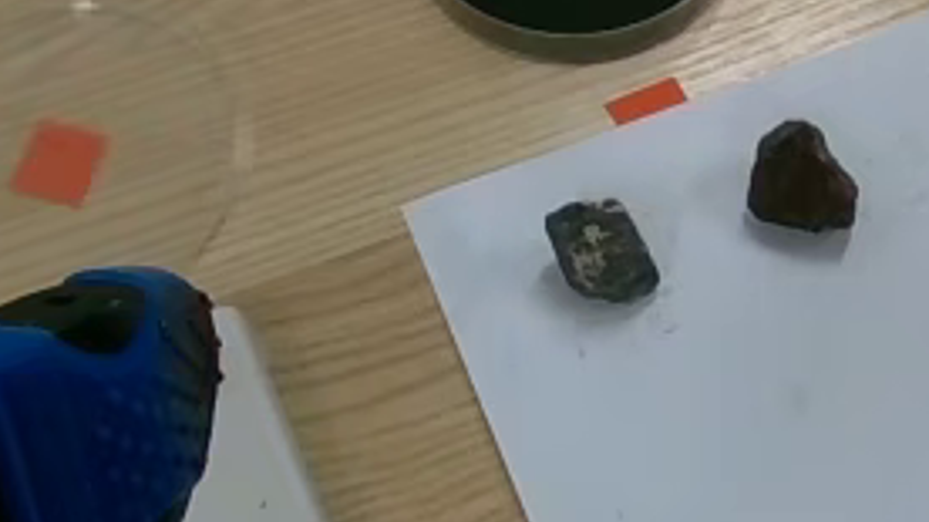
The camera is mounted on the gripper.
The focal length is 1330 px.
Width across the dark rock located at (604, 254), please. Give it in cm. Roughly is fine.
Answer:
2 cm
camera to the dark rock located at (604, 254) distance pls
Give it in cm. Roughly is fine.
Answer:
30 cm
